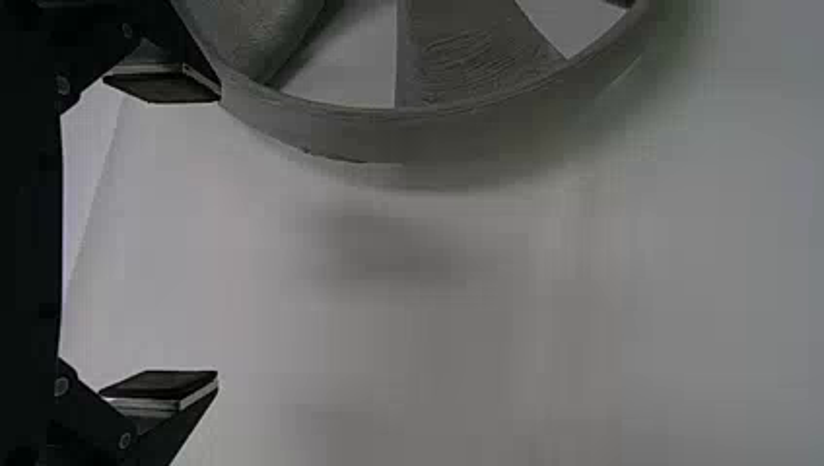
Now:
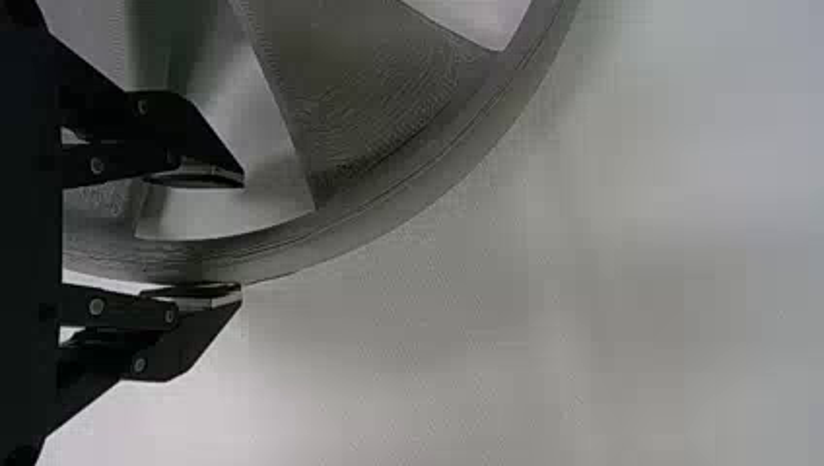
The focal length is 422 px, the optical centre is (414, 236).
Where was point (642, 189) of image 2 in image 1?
[654, 208]
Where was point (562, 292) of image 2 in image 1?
[559, 265]
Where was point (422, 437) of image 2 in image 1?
[400, 338]
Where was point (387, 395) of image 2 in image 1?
[386, 293]
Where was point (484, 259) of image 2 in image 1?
[506, 216]
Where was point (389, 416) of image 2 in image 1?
[381, 310]
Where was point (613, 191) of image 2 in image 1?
[629, 201]
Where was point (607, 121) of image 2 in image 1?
[643, 147]
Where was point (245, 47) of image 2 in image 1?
[387, 2]
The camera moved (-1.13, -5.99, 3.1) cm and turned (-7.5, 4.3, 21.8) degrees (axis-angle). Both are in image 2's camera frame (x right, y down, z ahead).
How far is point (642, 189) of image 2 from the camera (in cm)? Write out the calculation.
In image 1: (654, 208)
Lens distortion: small
With the camera's turn undone = (654, 208) rotated by (7.5, -4.3, -21.8) degrees = (584, 74)
Disparity in y = 74 − 189 = -115 px
Pixels from centre = 74 − 236 = -162 px
Depth = (focal length × move down − pixels from centre × move ahead) ÷ disparity = (422 × (-5.99) − (-162) × 3.1) ÷ (-115) = (-2527.78 − (-502.2)) ÷ (-115) = -2025.58 ÷ (-115) = 17.6 cm
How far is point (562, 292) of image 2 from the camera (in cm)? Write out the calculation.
In image 1: (559, 265)
Lens distortion: small
With the camera's turn undone = (559, 265) rotated by (7.5, -4.3, -21.8) degrees = (516, 162)
Disparity in y = 162 − 292 = -130 px
Pixels from centre = 162 − 236 = -74 px
Depth = (focal length × move down − pixels from centre × move ahead) ÷ disparity = (422 × (-5.99) − (-74) × 3.1) ÷ (-130) = (-2527.78 − (-229.4)) ÷ (-130) = -2298.38 ÷ (-130) = 17.7 cm
